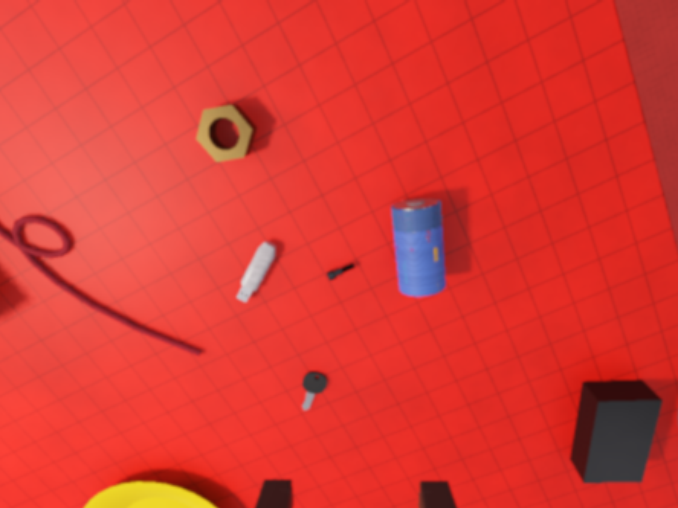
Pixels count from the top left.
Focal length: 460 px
Are my fingertips within 10 cm of the bolt at (x=338, y=272)? Answer: no
For the fingers to point straight at the nut at (x=211, y=133), how much horizontal and vertical travel is needed, in cm? Use a full sentence. Answer: The planar move that aligns the end effector with the nut at (x=211, y=133) is 9.5 cm left and 7.4 cm up.
With 40 cm more along my pointing direction, would I still be short of the nut at (x=211, y=133)? Answer: no
